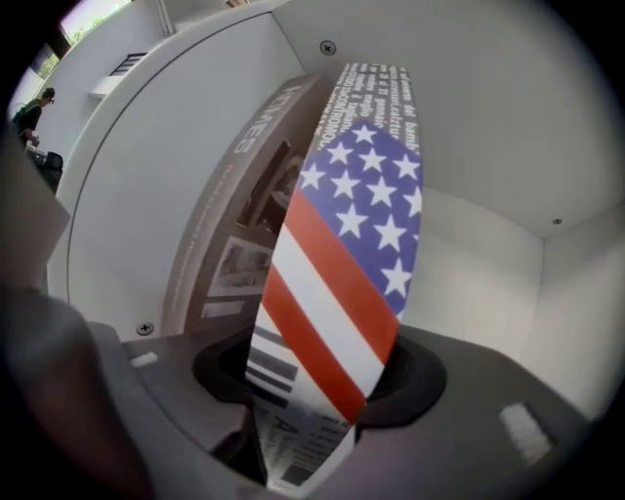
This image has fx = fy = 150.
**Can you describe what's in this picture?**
A gripper holds a printed item with a stars-and-stripes design inside a pale shelf compartment, with a brownish-grey book standing next to it and a person in the background at the left.

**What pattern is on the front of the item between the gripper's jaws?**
It has white stars on blue above diagonal red and white stripes, like an American flag.

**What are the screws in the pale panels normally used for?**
They are used to fasten parts together.

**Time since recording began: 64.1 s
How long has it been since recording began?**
It has been 64.1 seconds since recording began.

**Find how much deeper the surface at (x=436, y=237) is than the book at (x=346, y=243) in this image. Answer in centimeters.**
Roughly 11.7 cm

